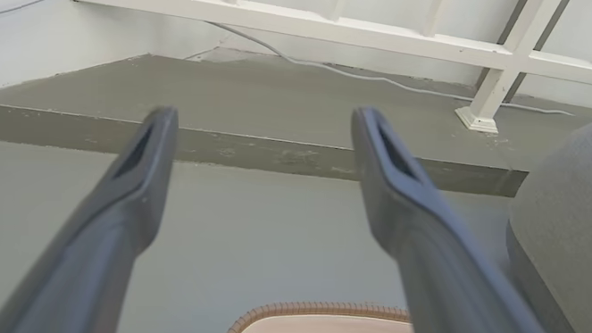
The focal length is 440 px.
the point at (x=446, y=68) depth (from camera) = 109.8 centimeters
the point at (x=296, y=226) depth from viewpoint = 73.9 centimeters
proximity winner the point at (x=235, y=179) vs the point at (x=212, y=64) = The point at (x=235, y=179)
